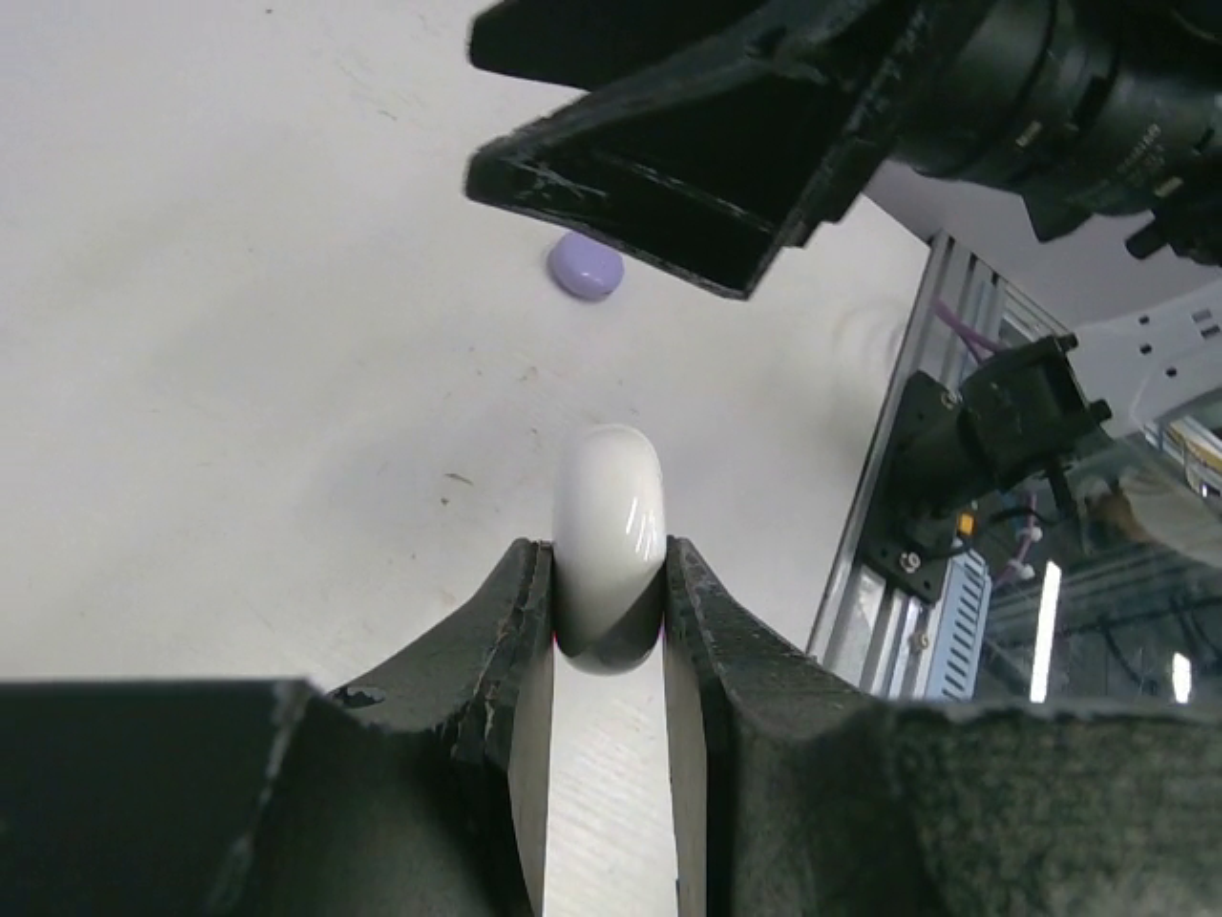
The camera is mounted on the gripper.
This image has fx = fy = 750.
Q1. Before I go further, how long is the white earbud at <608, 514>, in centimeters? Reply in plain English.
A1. It measures roughly 4.6cm.

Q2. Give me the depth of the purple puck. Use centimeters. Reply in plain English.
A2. It's about 49.0cm away.

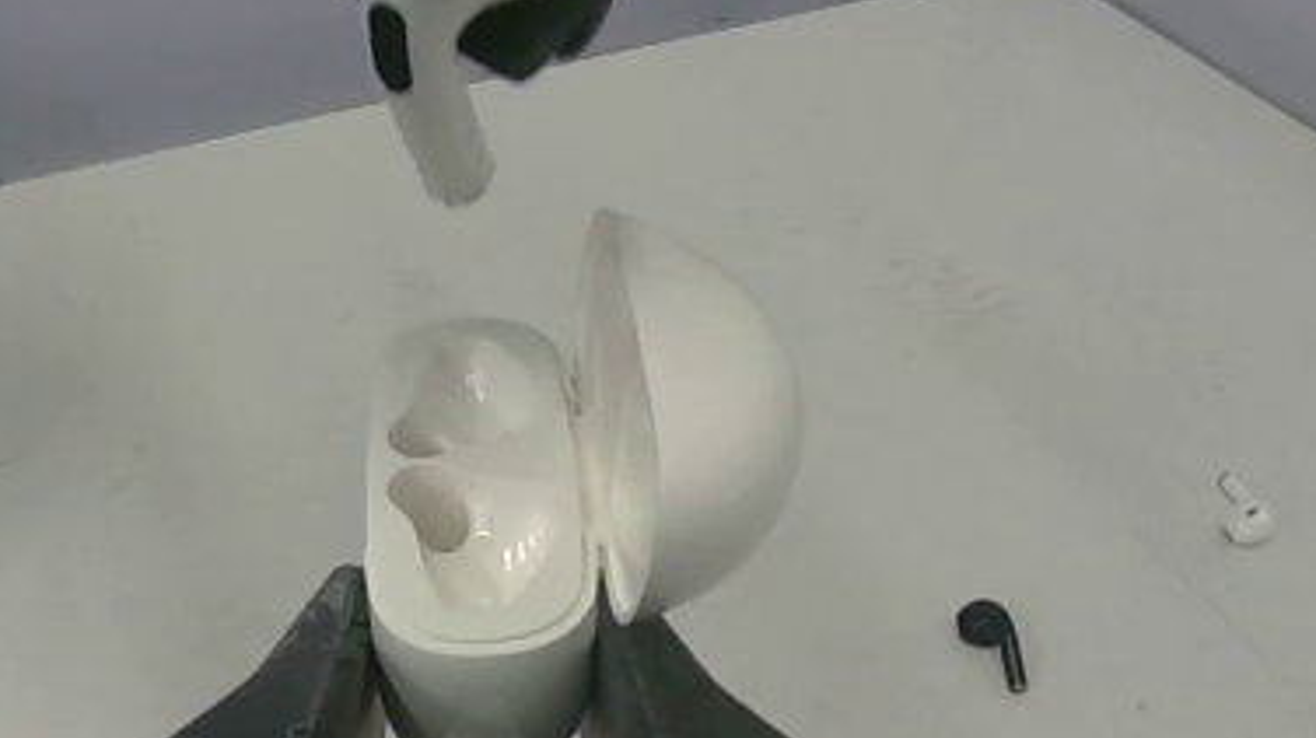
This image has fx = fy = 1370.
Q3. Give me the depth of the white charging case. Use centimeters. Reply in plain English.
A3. It's about 12.4cm away.

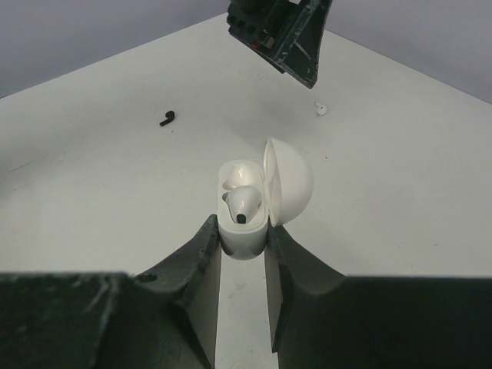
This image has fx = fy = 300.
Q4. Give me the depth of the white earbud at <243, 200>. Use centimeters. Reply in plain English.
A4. It's about 11.7cm away.

